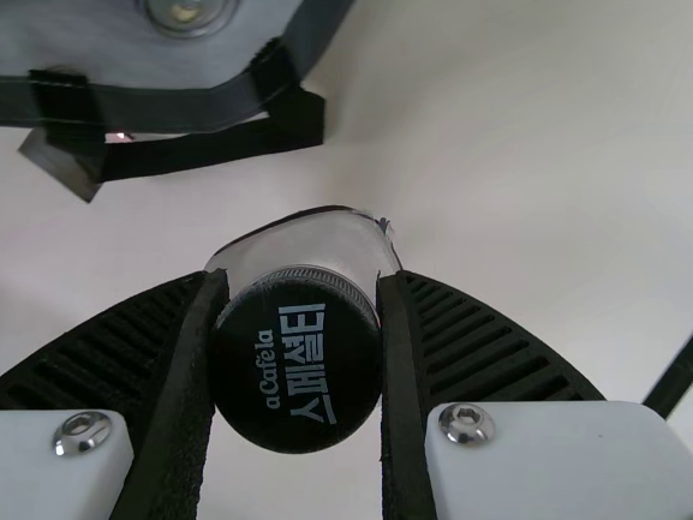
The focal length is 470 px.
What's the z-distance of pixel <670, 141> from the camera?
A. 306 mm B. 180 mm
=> A.
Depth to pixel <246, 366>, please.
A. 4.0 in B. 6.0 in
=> A.
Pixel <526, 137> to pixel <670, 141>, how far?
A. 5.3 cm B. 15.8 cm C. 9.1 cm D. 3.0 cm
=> C.
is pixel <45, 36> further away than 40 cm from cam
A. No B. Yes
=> A.
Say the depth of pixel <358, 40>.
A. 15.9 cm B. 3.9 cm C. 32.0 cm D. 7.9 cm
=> C.
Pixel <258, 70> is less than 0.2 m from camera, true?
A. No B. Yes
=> A.
